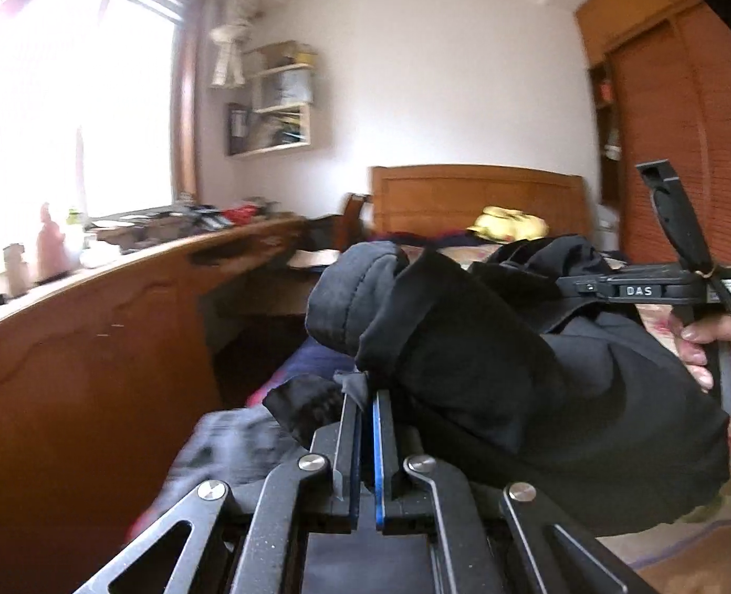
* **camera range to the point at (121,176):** 1.05 m.
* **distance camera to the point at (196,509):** 0.06 m.
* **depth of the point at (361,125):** 1.80 m.
